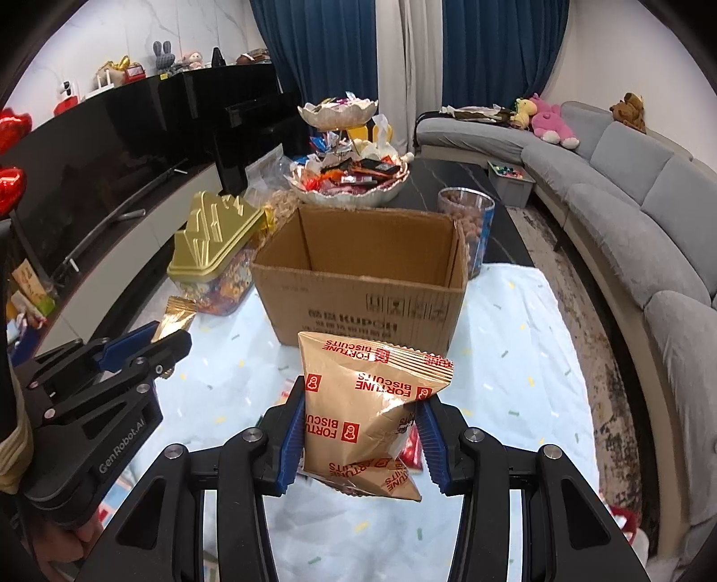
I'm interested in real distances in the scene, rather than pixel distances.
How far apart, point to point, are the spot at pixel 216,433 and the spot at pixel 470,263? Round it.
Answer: Close to 19 in.
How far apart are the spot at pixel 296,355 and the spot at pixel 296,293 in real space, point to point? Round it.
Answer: Somewhere around 5 in.
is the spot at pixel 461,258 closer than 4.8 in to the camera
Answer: No.
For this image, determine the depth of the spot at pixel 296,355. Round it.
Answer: Approximately 15 in.
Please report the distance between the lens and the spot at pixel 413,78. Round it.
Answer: I'd estimate 70 in.
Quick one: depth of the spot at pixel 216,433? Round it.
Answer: I'd say 12 in.
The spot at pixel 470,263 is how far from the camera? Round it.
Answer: The depth is 18 in.
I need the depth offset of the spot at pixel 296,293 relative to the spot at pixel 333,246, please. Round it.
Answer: -5 in.
